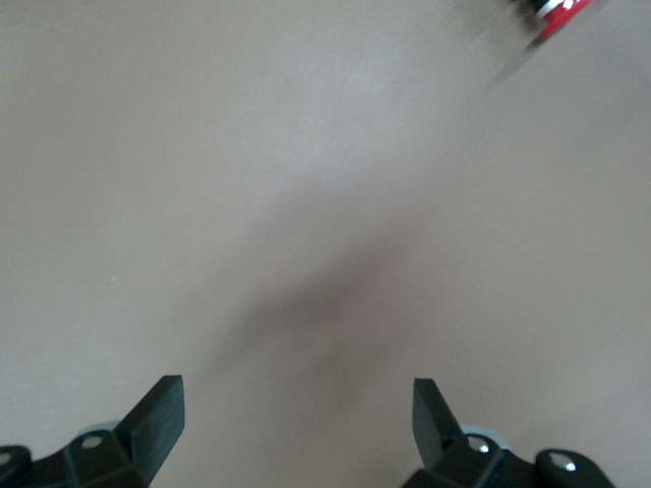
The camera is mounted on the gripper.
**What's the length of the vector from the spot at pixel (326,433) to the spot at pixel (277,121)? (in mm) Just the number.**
270

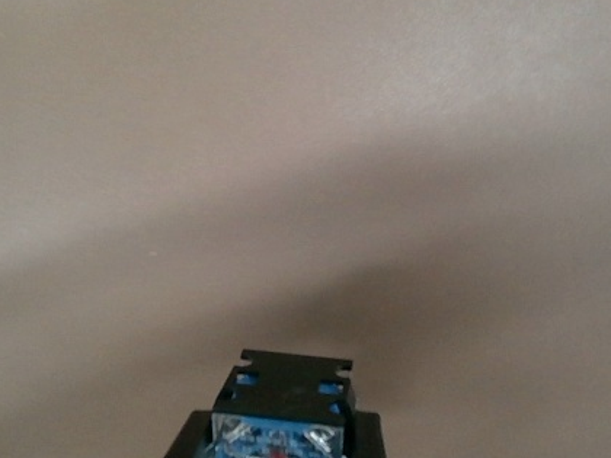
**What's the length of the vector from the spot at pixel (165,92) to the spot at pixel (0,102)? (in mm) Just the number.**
105

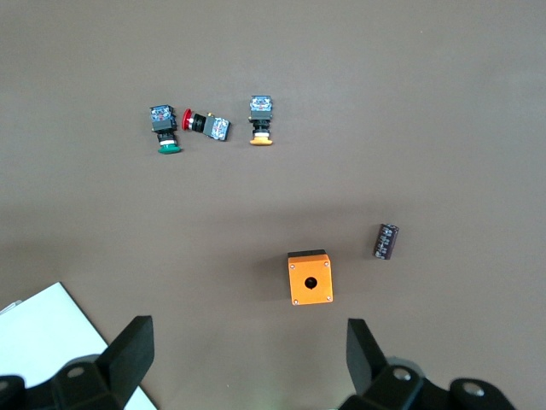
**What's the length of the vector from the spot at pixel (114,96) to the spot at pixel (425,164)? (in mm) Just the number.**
570

